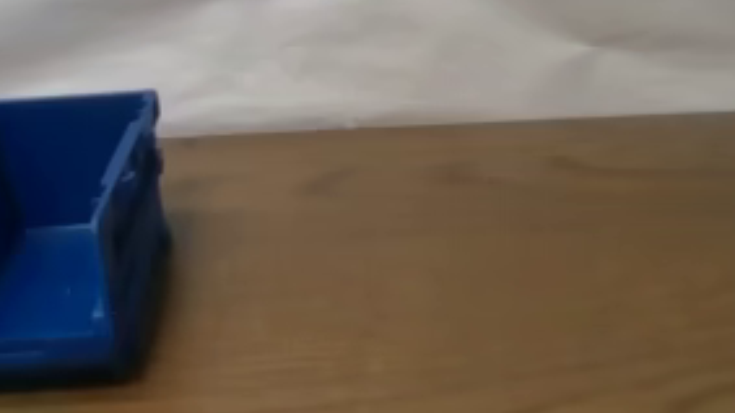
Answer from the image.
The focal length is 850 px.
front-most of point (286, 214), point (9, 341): point (9, 341)
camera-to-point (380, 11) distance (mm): 588
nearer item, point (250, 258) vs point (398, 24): point (250, 258)
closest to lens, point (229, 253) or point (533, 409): point (533, 409)
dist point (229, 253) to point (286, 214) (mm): 52
